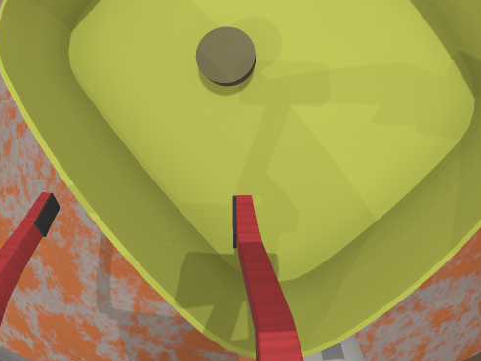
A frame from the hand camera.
Should the hand be moved left or right to match up with the cap? Answer in JSON.
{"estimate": "right"}
How far ahead along the tool axis is the cap from the TCP in cm? Answer in JSON.
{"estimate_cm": 9}
Compute the distance between the fingertips and the bin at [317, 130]. Report lengths in cm. Answer in JSON.
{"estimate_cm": 14}
What's the sideways correction so the jaws line up with the point at [338, 60] in cm? Answer in JSON. Use signs: + is right.
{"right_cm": 13}
